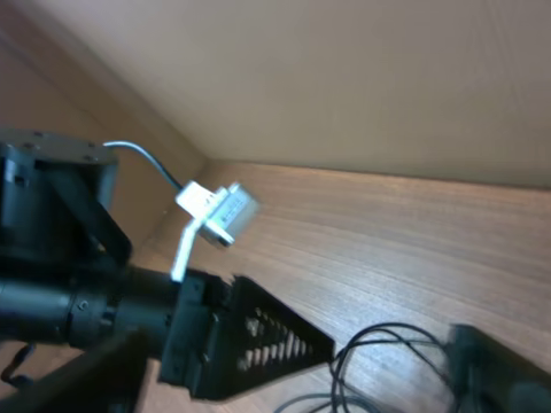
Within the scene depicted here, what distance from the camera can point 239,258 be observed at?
0.64 meters

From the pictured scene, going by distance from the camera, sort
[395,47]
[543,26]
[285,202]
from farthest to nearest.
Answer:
[285,202] → [395,47] → [543,26]

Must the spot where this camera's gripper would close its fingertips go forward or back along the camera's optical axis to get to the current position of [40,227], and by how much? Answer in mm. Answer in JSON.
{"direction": "forward", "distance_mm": 110}

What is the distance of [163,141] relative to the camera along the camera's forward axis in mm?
959

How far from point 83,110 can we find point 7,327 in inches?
29.78

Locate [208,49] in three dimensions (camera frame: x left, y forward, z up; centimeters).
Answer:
(9.7, 55.1, 22.9)

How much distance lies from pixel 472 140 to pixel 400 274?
6.55 inches

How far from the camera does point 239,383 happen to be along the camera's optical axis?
200 mm

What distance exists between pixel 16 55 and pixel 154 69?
29.1cm

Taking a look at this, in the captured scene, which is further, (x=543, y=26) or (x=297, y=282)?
(x=297, y=282)

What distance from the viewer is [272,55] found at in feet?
1.55

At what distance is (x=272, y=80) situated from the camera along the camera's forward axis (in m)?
0.52

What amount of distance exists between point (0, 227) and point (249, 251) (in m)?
0.45

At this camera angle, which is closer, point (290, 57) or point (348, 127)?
point (290, 57)

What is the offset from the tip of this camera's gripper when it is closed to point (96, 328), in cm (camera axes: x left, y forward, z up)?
(10.2, 11.2, -3.1)

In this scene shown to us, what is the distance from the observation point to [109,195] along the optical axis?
22.7 cm

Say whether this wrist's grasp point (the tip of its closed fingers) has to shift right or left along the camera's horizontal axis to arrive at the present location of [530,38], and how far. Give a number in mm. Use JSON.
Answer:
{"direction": "right", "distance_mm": 182}

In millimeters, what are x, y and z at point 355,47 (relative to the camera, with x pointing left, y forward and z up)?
(-83, 377, 164)

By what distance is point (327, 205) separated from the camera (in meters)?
0.57

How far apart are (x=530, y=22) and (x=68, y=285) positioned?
1.138 feet

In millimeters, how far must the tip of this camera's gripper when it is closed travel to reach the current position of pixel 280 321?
127

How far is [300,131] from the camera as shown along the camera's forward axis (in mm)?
594

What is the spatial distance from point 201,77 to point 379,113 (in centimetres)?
33.6

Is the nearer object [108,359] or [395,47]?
[108,359]

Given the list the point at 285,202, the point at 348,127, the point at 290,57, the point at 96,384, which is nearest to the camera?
the point at 96,384

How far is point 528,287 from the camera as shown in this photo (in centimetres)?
31.4

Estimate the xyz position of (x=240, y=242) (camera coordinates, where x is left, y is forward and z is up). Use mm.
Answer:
(60, 671, -64)
